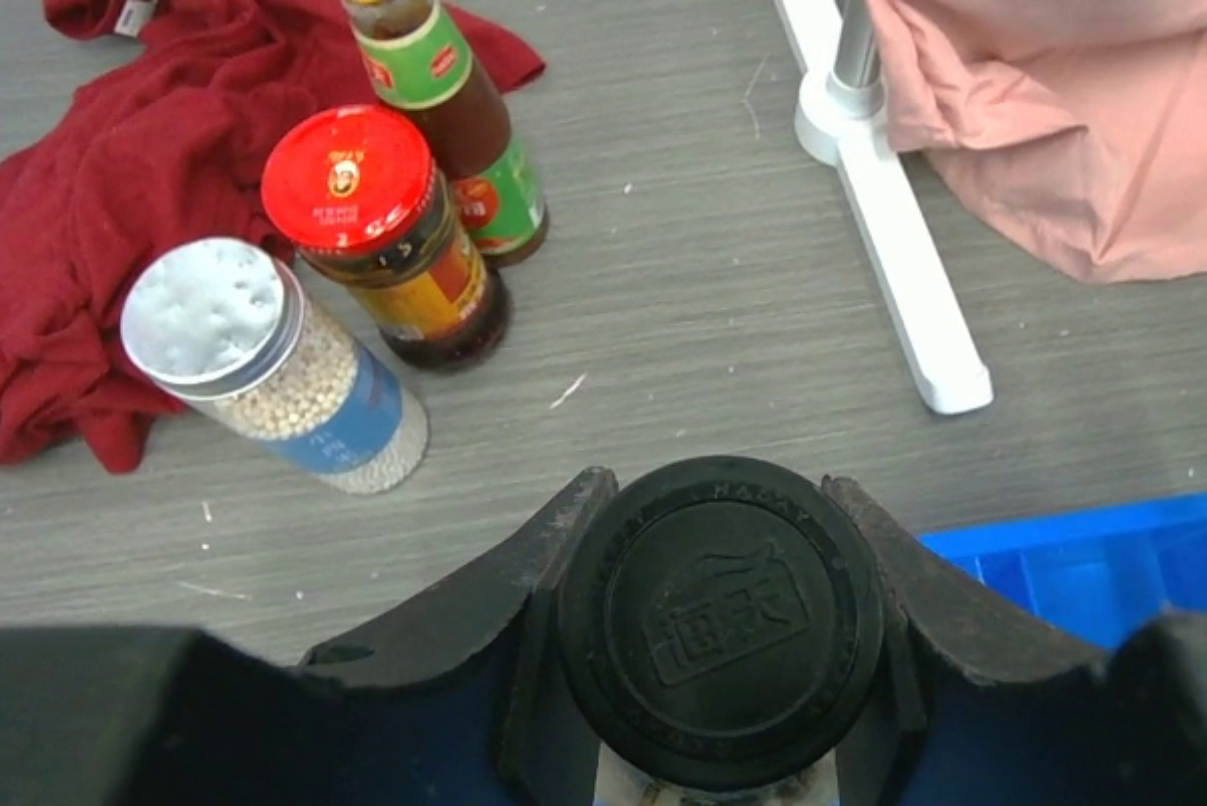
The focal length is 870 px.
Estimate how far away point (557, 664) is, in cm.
9.3
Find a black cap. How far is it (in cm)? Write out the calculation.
Location: (719, 595)
Edge pixels: (719, 457), (719, 790)
Apparent span = 790 − 457 = 333 px
Real span ≈ 3.5 cm
Distance = focal length × real span ÷ apparent span = 870 × 3.5 ÷ 333 = 9.1 cm
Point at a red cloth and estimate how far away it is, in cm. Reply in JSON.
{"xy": [135, 179], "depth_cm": 42.0}
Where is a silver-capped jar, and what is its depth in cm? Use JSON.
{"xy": [229, 334], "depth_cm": 29.5}
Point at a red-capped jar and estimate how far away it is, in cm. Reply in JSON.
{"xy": [358, 204], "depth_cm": 32.7}
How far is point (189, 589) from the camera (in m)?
0.412
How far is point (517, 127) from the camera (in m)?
0.502
